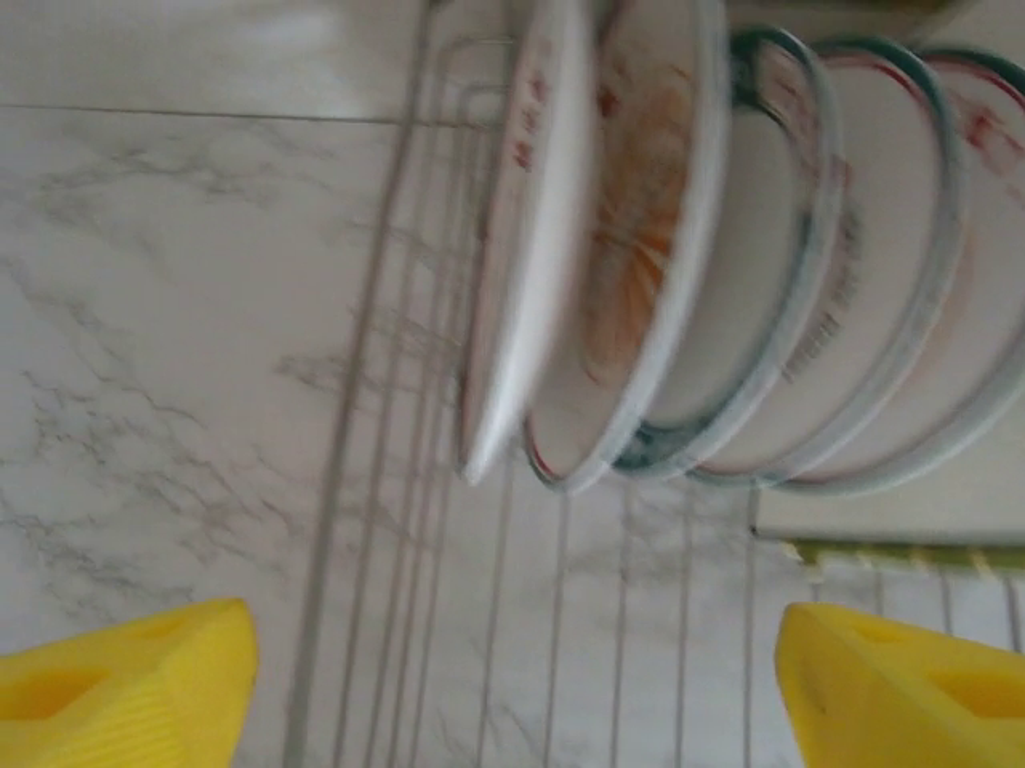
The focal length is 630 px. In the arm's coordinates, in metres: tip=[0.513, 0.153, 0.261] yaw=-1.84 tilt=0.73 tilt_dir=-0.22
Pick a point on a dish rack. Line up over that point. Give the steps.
Dish rack: at (503, 623)
Spot straight below the gripper: (539, 600)
Gap right in the picture ≈ -0.019 m
Gap up in the picture ≈ -0.011 m
Picture right, in the arm's axes = (cos(yaw), sin(yaw)) = (cos(-1.84), sin(-1.84)) = (-0.266, -0.964)
Picture up, in the arm's axes = (-sin(yaw), cos(yaw)) = (0.964, -0.266)
Move = gap right × picture right + gap up × picture up = -0.019 × (-0.266, -0.964) + (-0.011) × (0.964, -0.266) = (-0.006, 0.021) m
Goal = tip + move = (0.513, 0.153) + (-0.006, 0.021) = (0.507, 0.174) m
Length of the move = √((-0.006)² + 0.021²) = 0.022 m
Lined up already (within 0.02 m)? 0.022 ≥ 0.02, so no
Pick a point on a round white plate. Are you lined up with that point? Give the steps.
Round white plate: at (542, 200)
Spot straight below the gripper: (539, 600)
Gap right in the picture ≈ 0.005 m
Gap up in the picture ≈ 0.102 m
Picture right, in the arm's axes = (cos(yaw), sin(yaw)) = (cos(-1.84), sin(-1.84)) = (-0.266, -0.964)
Picture up, in the arm's axes = (-sin(yaw), cos(yaw)) = (0.964, -0.266)
Move = gap right × picture right + gap up × picture up = 0.005 × (-0.266, -0.964) + 0.102 × (0.964, -0.266) = (0.097, -0.032) m
Goal = tip + move = (0.513, 0.153) + (0.097, -0.032) = (0.610, 0.121) m
Length of the move = √(0.097² + (-0.032)²) = 0.102 m
Lined up (within 0.02 m)? 0.102 ≥ 0.02, so no
